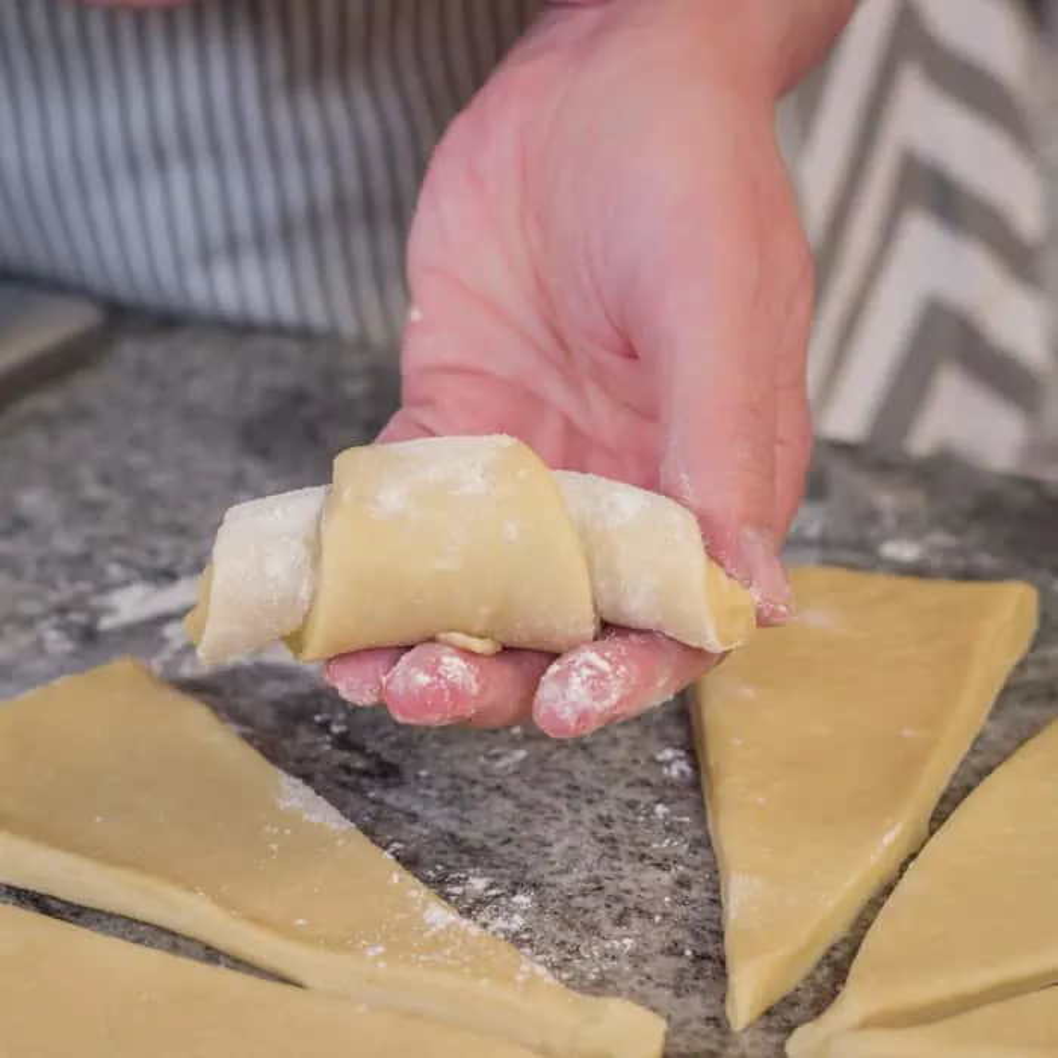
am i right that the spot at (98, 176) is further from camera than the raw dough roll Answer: yep
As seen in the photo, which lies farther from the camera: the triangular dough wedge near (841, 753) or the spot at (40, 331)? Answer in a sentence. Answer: Between the triangular dough wedge near (841, 753) and the spot at (40, 331), the object deeper in the scene is the spot at (40, 331).
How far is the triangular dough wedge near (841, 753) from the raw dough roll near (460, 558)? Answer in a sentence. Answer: The distance of the triangular dough wedge near (841, 753) from the raw dough roll near (460, 558) is about 8.9 cm.
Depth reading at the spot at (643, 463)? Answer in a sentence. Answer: The spot at (643, 463) appears at a camera distance of 50.6 cm.
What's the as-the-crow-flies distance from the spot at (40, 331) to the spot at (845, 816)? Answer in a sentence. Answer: The segment joining the spot at (40, 331) and the spot at (845, 816) has a length of 28.1 cm.
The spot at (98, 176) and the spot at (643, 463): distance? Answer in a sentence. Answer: Taking depth into account, the spot at (98, 176) and the spot at (643, 463) are 19.0 cm apart.
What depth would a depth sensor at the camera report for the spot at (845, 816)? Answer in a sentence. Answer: The estimated depth of the spot at (845, 816) from the camera is 45.3 cm.
